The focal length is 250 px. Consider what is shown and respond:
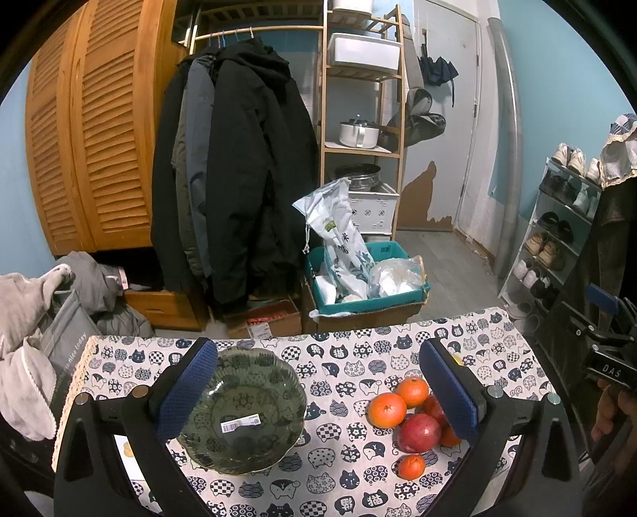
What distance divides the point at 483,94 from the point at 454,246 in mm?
1292

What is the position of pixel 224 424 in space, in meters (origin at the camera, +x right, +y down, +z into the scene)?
(-0.167, 0.282, 0.354)

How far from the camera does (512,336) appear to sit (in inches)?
18.96

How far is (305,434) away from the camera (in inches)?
13.15

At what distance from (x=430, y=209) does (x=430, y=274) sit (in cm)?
68.0

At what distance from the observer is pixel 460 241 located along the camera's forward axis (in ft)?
5.896

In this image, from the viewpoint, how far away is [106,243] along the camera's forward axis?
660 mm

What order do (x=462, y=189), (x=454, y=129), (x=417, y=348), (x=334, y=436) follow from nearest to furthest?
(x=334, y=436) → (x=417, y=348) → (x=454, y=129) → (x=462, y=189)

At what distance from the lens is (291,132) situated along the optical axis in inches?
27.56

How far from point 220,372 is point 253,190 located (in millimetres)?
434

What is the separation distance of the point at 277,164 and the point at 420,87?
677mm

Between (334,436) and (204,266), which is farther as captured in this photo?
(204,266)

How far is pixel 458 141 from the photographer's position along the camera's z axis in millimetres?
1467

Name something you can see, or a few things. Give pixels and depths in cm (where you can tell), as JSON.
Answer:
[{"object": "red apple", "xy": [419, 434], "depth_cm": 29.1}, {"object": "wooden shelf", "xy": [362, 152], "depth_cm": 79.3}, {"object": "cat-print tablecloth", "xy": [342, 469], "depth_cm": 27.8}, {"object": "green patterned glass bowl", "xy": [243, 410]}, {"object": "shoe rack", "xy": [557, 223]}]

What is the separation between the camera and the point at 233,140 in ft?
1.688

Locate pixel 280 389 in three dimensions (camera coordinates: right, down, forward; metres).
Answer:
(-0.066, 0.226, 0.411)

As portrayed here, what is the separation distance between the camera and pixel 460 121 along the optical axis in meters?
1.367

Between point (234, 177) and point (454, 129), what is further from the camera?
point (454, 129)
